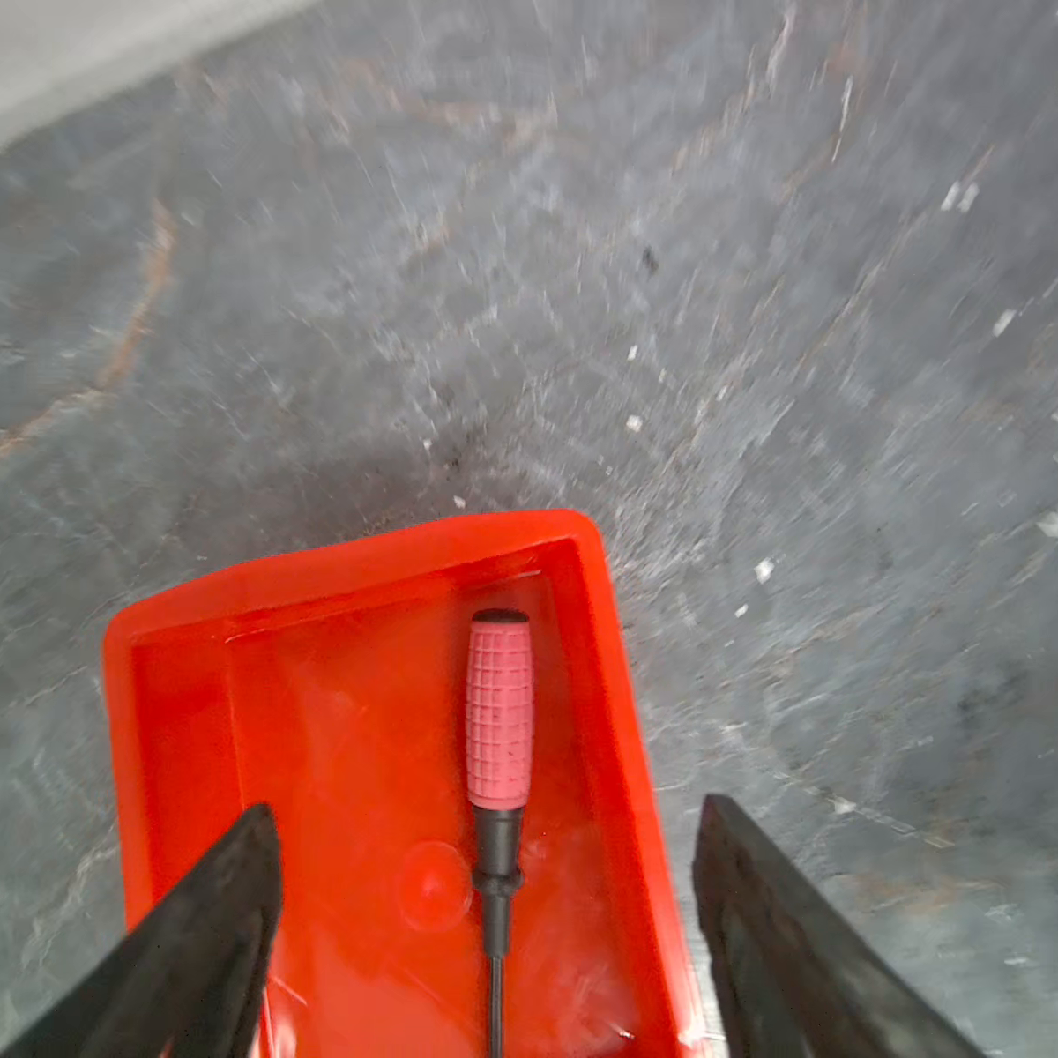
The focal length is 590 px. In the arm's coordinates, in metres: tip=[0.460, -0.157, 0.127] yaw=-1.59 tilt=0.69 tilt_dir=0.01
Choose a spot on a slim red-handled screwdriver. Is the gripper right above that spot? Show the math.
Slim red-handled screwdriver: at (498, 659)
Going straight down, the gripper lands at: (488, 761)
Offset right in the image ≈ 0.003 m
Offset up in the image ≈ 0.028 m
Image right, in the arm's axes = (cos(yaw), sin(yaw)) = (cos(-1.59), sin(-1.59)) = (-0.019, -1.000)
Image up, in the arm's axes = (-sin(yaw), cos(yaw)) = (1.000, -0.019)
Move = offset right × image right + offset up × image up = 0.003 × (-0.019, -1.000) + 0.028 × (1.000, -0.019) = (0.028, -0.004) m
Target = tip + move = (0.460, -0.157) + (0.028, -0.004) = (0.488, -0.161) m
Distance to move = √(0.028² + (-0.004)²) = 0.028 m
Lined up (within 0.02 m)? 0.028 ≥ 0.02, so no
